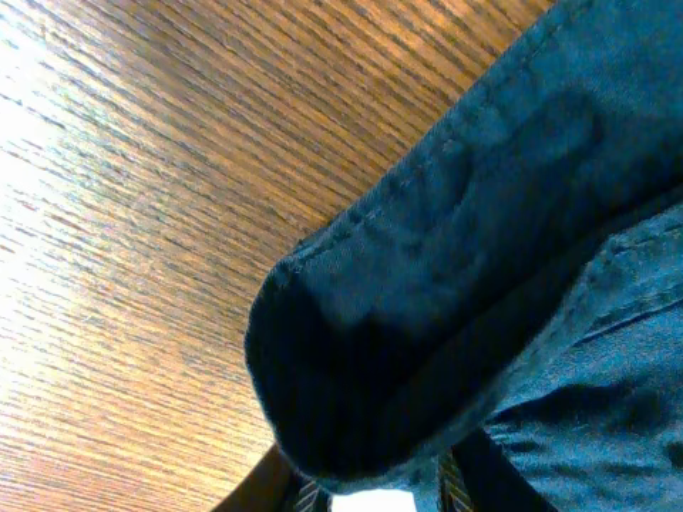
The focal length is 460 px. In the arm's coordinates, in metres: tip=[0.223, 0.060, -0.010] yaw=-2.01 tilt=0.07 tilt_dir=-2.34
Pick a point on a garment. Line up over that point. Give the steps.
Garment: at (555, 315)
Where the gripper would land: (384, 420)
Gap right in the image ≈ 0.031 m
Gap up in the image ≈ 0.026 m
Image right, in the arm's axes = (cos(yaw), sin(yaw)) = (cos(-2.01), sin(-2.01)) = (-0.425, -0.905)
Image up, in the arm's axes = (-sin(yaw), cos(yaw)) = (0.905, -0.425)
Move = gap right × image right + gap up × image up = 0.031 × (-0.425, -0.905) + 0.026 × (0.905, -0.425) = (0.010, -0.039) m
Target = tip + move = (0.223, 0.060) + (0.010, -0.039) = (0.233, 0.021) m
Length of the move = √(0.010² + (-0.039)²) = 0.040 m
Lined up before moving (within 0.02 m)? 0.040 ≥ 0.02, so no
